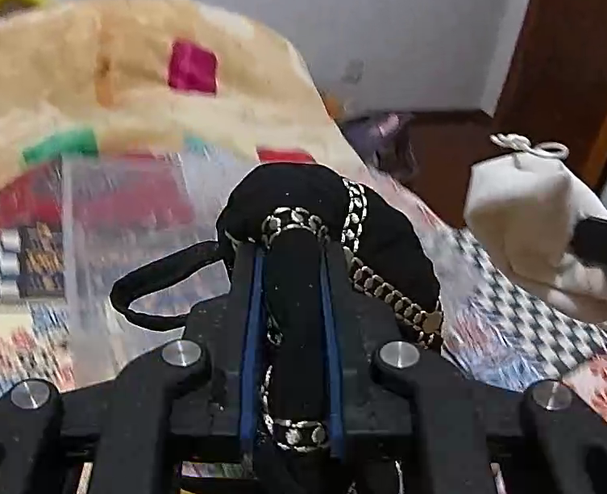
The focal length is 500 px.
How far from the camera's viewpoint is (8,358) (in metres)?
0.260

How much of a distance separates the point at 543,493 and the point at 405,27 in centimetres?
209.1

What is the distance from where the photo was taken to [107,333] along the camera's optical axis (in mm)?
301

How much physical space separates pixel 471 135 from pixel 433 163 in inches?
17.90

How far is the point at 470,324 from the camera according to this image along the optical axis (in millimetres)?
400

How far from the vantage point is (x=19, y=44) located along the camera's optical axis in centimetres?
63.0

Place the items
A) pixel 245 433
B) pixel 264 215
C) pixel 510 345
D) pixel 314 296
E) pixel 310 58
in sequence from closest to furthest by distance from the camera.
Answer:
1. pixel 245 433
2. pixel 314 296
3. pixel 264 215
4. pixel 510 345
5. pixel 310 58

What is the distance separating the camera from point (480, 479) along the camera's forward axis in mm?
57

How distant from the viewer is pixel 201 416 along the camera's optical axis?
0.074 meters

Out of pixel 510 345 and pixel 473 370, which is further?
pixel 510 345

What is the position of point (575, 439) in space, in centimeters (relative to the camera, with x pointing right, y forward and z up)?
(4.0, 6.3, -3.1)

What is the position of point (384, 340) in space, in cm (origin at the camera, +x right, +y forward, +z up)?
(1.5, 9.2, -1.8)

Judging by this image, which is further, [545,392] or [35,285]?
[35,285]

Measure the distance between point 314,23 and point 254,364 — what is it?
1822mm

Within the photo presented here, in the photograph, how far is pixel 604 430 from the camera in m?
0.063

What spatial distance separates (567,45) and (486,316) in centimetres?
197.8

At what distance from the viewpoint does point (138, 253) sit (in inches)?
14.64

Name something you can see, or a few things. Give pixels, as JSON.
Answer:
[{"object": "clear plastic bin", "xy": [140, 208]}]
